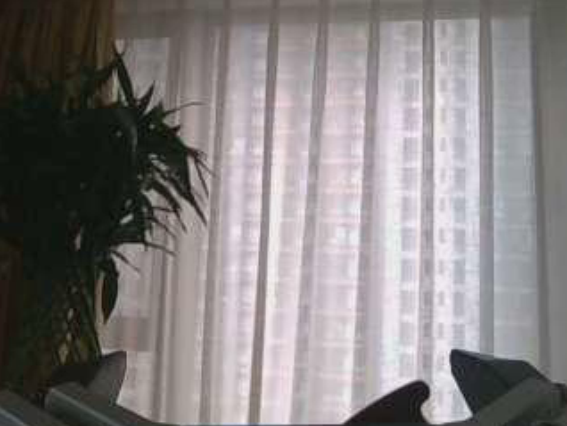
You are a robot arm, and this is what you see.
Q: What's the distance from my viewpoint to the point at (551, 73) in meters? Round it. Format: JSON
A: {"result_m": 2.5}
Q: What's the depth of the point at (323, 307) in this frame in meters? Round it. Format: JSON
A: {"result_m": 2.5}
Q: Say whether the point at (252, 191) is located less than 6.1 metres from the camera that shot this. Format: JSON
A: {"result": true}
Q: Work out how far the point at (450, 220) is from the camera's viewpoint. Report lengths in meters. Round it. Format: JSON
A: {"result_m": 2.4}
Q: I'd like the distance from the camera to the point at (245, 166). Report lengths in meters. Round it. Format: JSON
A: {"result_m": 2.6}
Q: Along the viewing direction, how far away is the point at (184, 328) in meters? Round it. Format: JSON
A: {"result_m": 2.5}
Q: The point at (97, 275) closer than 0.8 metres to the lens? Format: JSON
A: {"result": false}
Q: Measure the point at (97, 275) to the point at (245, 166), straight line. Report lengths in meters. Round it. Format: JSON
A: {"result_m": 0.9}
